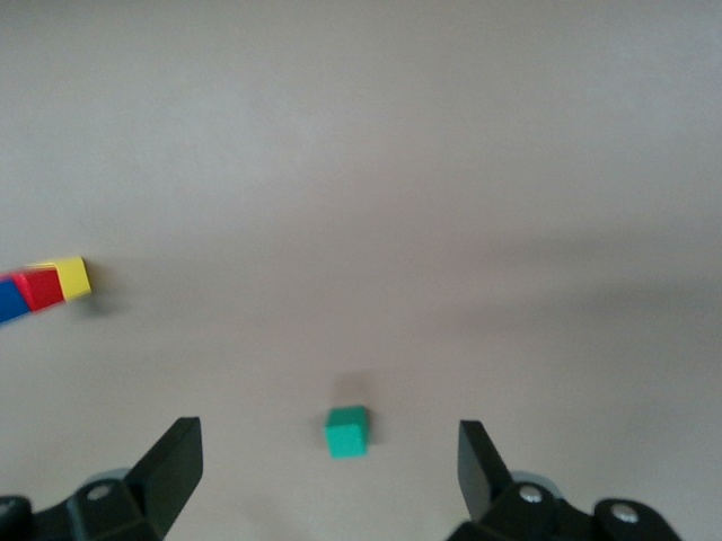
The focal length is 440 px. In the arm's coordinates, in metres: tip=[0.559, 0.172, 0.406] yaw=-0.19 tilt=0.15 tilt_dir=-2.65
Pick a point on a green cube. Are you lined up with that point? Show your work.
Green cube: pixel (346, 425)
Spot straight below the gripper: (389, 251)
Error right in the picture ≈ -0.055 m
Error up in the picture ≈ -0.227 m
Picture right, in the arm's axes = (cos(yaw), sin(yaw)) = (cos(-0.19), sin(-0.19)) = (0.982, -0.189)
Picture up, in the arm's axes = (-sin(yaw), cos(yaw)) = (0.189, 0.982)
Move = error right × picture right + error up × picture up = -0.055 × (0.982, -0.189) + (-0.227) × (0.189, 0.982) = (-0.097, -0.213) m
Goal = tip + move = (0.559, 0.172) + (-0.097, -0.213) = (0.462, -0.041) m
Length of the move = √((-0.097)² + (-0.213)²) = 0.234 m
Lined up (within 0.02 m)? 0.234 ≥ 0.02, so no
